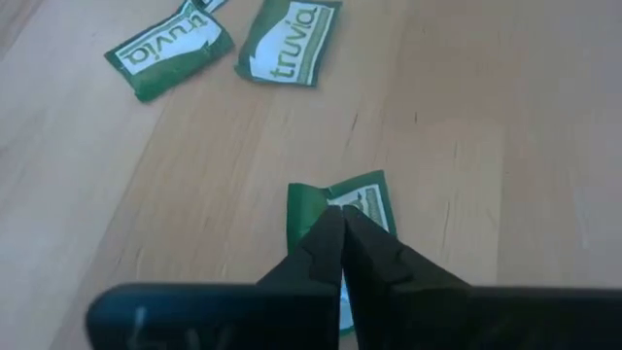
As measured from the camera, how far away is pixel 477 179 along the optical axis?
11.6 cm

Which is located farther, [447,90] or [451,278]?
[447,90]

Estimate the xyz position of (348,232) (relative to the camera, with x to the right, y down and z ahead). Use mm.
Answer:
(11, 16, 87)

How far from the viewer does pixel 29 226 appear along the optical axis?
123 millimetres

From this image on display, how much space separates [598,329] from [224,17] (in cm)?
17.0

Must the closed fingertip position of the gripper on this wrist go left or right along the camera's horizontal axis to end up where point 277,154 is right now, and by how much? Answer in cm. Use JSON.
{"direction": "left", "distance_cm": 2.3}

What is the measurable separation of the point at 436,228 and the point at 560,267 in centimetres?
4.1

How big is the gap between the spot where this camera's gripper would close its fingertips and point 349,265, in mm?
22

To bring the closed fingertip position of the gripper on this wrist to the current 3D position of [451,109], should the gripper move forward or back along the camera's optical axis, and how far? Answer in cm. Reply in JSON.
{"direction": "forward", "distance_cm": 1.9}

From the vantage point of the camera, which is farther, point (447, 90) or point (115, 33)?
point (115, 33)

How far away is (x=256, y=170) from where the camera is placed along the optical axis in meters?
0.124

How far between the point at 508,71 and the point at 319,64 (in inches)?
3.15

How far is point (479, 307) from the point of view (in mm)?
35

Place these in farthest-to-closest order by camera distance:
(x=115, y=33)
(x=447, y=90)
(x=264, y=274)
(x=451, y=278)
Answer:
1. (x=115, y=33)
2. (x=447, y=90)
3. (x=264, y=274)
4. (x=451, y=278)

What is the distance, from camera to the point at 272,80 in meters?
0.136

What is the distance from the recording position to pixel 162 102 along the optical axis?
0.139m

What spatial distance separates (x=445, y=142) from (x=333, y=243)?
0.234 feet

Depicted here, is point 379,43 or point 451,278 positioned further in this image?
point 379,43

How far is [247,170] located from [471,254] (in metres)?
0.086

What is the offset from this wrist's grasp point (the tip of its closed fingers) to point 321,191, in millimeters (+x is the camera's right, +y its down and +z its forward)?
(-6, -12, 8)

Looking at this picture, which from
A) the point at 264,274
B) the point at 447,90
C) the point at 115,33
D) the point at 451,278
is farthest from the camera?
the point at 115,33

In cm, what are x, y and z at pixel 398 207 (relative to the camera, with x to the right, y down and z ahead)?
(3.2, 1.2, 11.5)

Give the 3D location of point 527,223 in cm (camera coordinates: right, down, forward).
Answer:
(7.6, 1.7, 10.9)

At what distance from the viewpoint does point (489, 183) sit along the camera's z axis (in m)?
0.116

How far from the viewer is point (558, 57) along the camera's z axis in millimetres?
133

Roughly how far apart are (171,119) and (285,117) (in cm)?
4.9

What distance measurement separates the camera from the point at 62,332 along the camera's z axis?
0.107m
